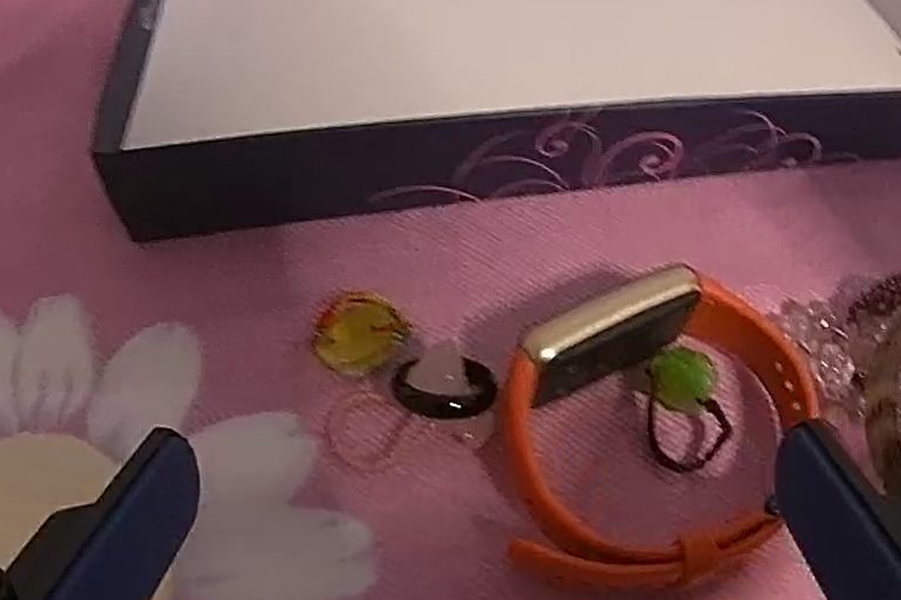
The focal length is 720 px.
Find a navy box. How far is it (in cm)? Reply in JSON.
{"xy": [560, 166], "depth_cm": 18.4}
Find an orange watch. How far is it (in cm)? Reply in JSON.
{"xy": [601, 347], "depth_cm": 14.2}
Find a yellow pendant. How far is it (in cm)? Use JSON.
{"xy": [358, 334], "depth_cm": 15.2}
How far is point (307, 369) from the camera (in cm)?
15.5
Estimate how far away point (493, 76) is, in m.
0.223
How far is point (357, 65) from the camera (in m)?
0.223
